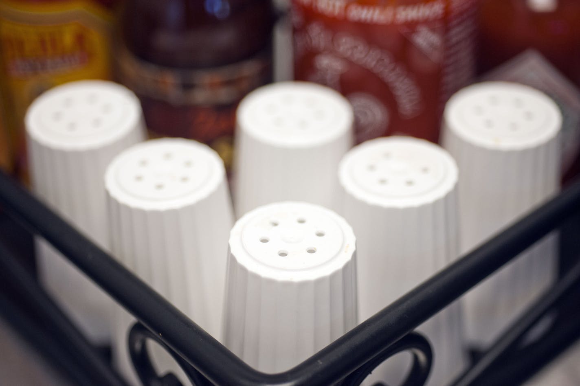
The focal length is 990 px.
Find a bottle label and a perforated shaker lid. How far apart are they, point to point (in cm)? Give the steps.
Bottle label: at (193, 96), depth ≈ 37.8 cm
Perforated shaker lid: at (292, 241), depth ≈ 28.2 cm
Difference in the image plane ≈ 6.3 cm
Depth difference = 37.8 - 28.2 = 9.6 cm
Total distance = √(difference in the image plane² + depth difference²) = √(6.3² + 9.6²) = 11.5 cm
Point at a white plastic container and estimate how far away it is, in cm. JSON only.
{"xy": [504, 191], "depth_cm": 33.5}
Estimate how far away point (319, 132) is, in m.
0.341
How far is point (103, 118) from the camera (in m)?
0.346
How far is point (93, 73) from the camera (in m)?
0.408
